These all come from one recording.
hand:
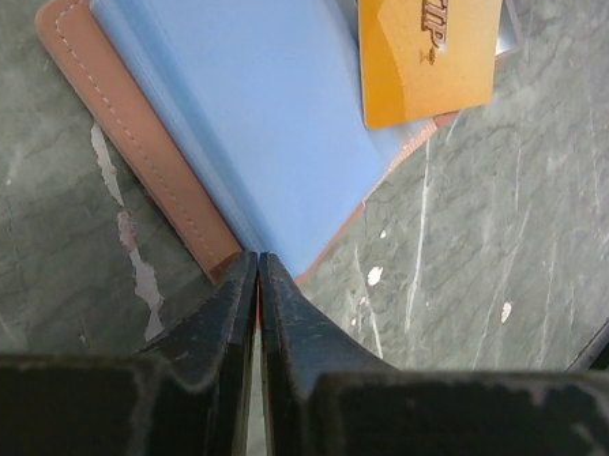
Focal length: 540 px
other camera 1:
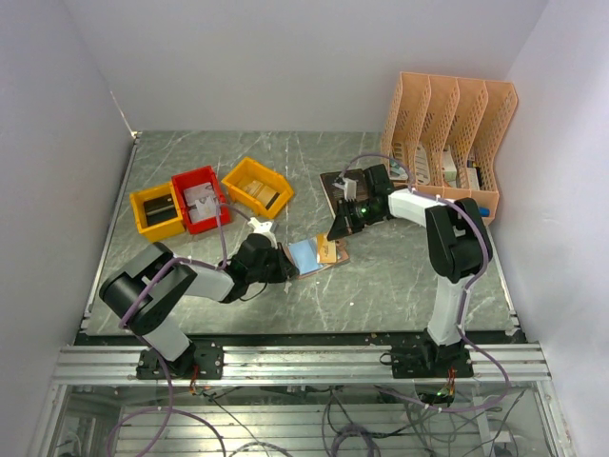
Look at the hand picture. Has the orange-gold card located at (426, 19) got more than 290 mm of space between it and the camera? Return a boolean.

False

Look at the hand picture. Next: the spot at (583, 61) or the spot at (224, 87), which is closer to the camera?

The spot at (224, 87) is in front.

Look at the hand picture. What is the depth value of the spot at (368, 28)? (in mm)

Maybe 161 mm.

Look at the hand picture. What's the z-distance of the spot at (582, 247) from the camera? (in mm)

Roughly 331 mm from the viewpoint.

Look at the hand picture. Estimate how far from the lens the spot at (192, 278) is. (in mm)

Looks like 145 mm.

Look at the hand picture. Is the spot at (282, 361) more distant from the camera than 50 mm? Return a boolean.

True

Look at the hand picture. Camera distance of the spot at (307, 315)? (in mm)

Around 102 mm.

